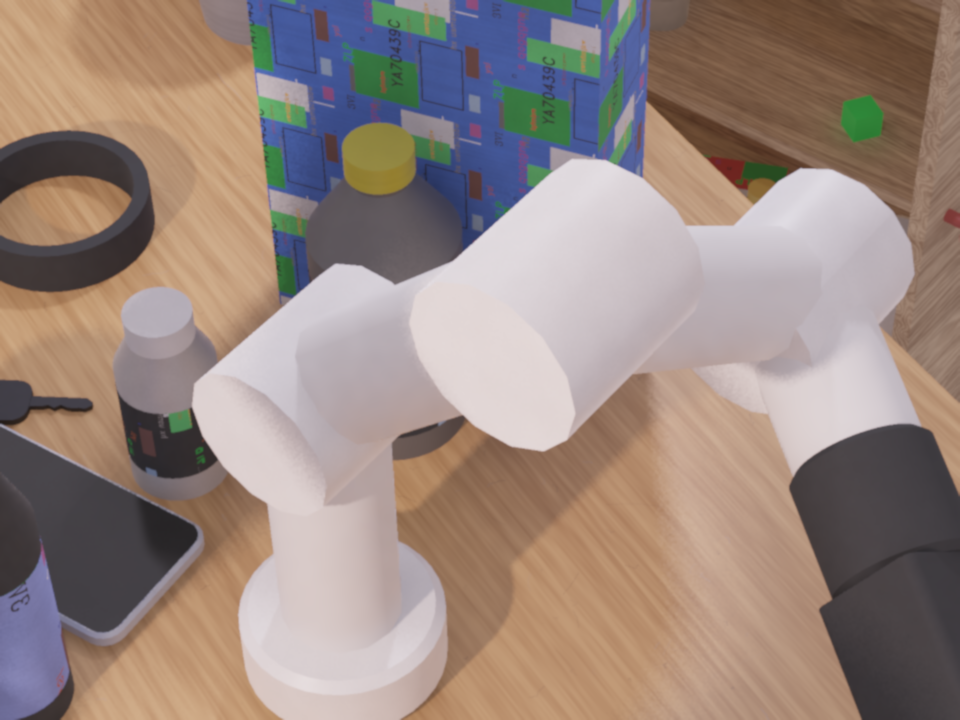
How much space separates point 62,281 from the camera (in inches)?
45.76

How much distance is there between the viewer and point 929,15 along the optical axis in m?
2.347

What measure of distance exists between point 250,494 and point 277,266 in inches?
4.78

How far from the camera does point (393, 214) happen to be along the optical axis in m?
1.003

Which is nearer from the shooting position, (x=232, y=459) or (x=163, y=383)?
(x=232, y=459)

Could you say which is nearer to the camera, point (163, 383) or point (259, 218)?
point (163, 383)

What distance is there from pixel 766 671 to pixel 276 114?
322 millimetres

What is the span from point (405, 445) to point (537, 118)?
0.168 meters

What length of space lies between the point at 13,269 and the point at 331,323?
35.5cm

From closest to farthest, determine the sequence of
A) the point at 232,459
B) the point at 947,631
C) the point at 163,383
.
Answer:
the point at 947,631
the point at 232,459
the point at 163,383

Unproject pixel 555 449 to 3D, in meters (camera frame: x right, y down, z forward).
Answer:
(0.034, 0.040, 1.092)

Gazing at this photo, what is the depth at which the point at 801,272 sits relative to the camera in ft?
2.830

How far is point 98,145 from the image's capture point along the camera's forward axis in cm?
120.4

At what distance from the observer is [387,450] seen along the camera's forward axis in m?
0.910

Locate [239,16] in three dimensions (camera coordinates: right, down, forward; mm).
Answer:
(-127, -181, 1277)

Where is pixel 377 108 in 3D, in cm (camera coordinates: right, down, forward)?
(-4.4, -10.8, 104.0)

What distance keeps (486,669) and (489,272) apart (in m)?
0.316

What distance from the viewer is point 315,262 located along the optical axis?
102.1 centimetres

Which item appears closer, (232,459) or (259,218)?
(232,459)

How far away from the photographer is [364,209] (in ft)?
3.291

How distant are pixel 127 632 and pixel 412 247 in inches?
7.97

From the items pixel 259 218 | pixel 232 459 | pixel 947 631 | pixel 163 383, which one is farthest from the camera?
pixel 259 218

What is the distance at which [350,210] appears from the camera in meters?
1.006
